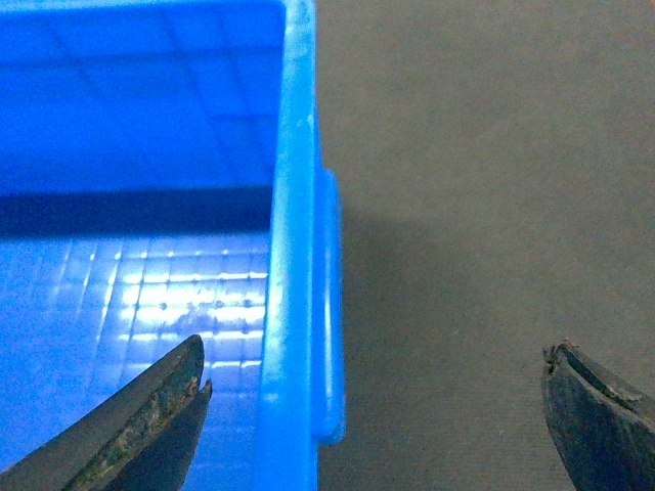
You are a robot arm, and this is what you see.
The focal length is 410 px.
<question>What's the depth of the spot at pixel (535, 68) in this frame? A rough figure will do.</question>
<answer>40 cm</answer>
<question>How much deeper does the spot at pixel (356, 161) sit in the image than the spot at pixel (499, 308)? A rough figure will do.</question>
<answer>7 cm</answer>
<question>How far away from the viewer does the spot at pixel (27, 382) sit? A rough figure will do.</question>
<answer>28 cm</answer>
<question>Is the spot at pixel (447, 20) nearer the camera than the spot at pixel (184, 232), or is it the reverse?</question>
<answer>the spot at pixel (184, 232)</answer>
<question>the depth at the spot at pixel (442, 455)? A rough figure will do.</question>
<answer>24 cm</answer>
